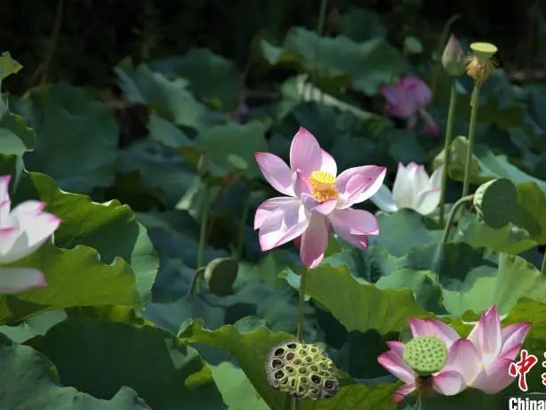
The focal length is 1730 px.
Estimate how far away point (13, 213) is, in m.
2.230
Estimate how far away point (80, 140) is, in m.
3.604
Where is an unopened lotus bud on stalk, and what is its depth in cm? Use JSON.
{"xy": [453, 70], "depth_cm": 306.9}
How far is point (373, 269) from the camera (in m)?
2.911
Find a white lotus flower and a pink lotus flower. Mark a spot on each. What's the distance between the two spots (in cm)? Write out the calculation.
White lotus flower: pixel (411, 190), depth ≈ 324.6 cm
Pink lotus flower: pixel (461, 357), depth ≈ 233.1 cm
Offset in the image plane ≈ 23.4 cm
Depth offset = 324.6 − 233.1 = 91.5 cm
Total distance = √(offset in the image plane² + depth offset²) = √(23.4² + 91.5²) = 94.4 cm
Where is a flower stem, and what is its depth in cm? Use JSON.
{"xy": [447, 151], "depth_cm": 314.3}
